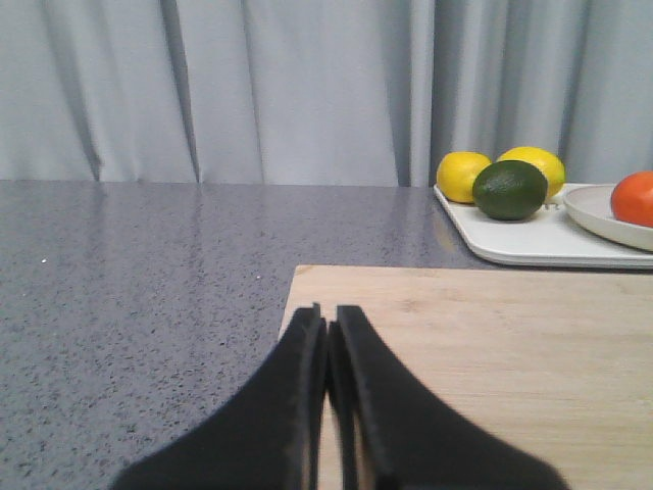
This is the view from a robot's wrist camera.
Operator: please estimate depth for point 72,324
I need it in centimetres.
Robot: Approximately 33.3 cm
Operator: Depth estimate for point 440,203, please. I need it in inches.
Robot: Approximately 24.6 in
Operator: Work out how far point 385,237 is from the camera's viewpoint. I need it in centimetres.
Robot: Approximately 50.1 cm
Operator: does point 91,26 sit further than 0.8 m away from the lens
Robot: No
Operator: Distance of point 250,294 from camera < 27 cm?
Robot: No
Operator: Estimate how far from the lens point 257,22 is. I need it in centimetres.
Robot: Approximately 63.4 cm
